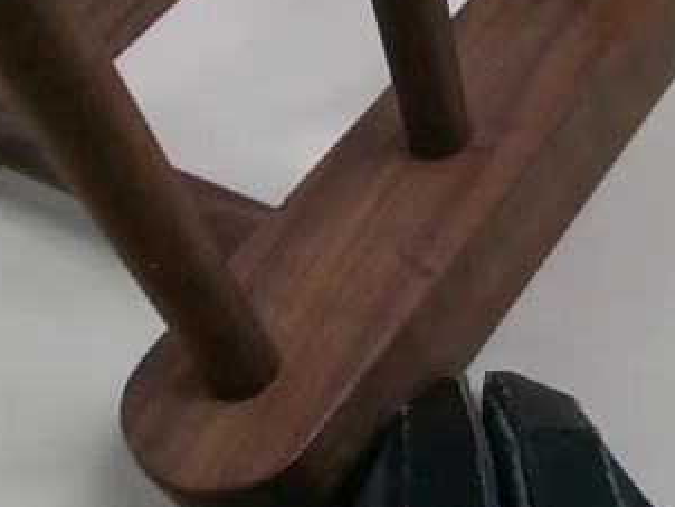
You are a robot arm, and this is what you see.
<question>Along the viewing direction, how far away is the surface at column 649, row 166?</question>
<answer>11.7 cm</answer>
<question>From this vantage point, how far off is the surface at column 367, row 275?</question>
<answer>9.3 cm</answer>
<question>Find the depth of the surface at column 296, row 320.</question>
<answer>9.1 cm</answer>
<question>What's the distance to the surface at column 90, row 340 from the camera position?</question>
<answer>12.0 cm</answer>
<question>How far away from the viewer does the surface at column 146, row 465 sit?</question>
<answer>8.4 cm</answer>
<question>What distance separates the surface at column 412, row 403 from the camera?</question>
<answer>9.2 cm</answer>
<question>Depth to the surface at column 495, row 282, please.</question>
<answer>10.1 cm</answer>
